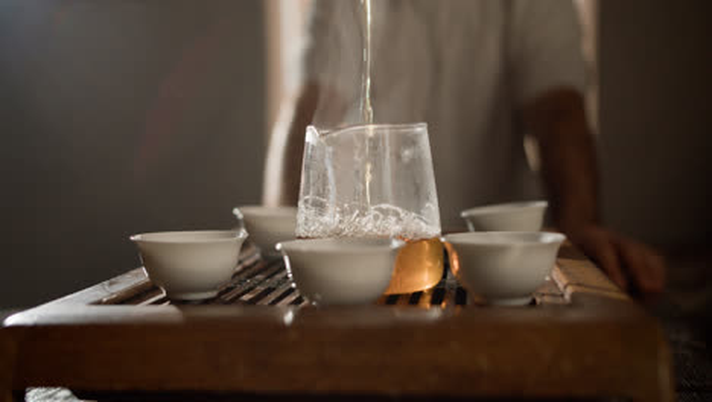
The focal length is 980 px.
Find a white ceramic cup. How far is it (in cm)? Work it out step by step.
Position in the image: (341, 268)
Edge pixels: (288, 268), (393, 267)
Apparent size = sqrt((393 - 288)^2 + (268 - 267)^2) = 105 px
Real size ≈ 5.8 cm
Distance = focal length * real size / apparent size = 980 * 5.8 / 105 = 54.1 cm
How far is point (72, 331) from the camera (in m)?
0.51
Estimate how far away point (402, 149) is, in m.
0.62
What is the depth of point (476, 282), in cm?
55.7
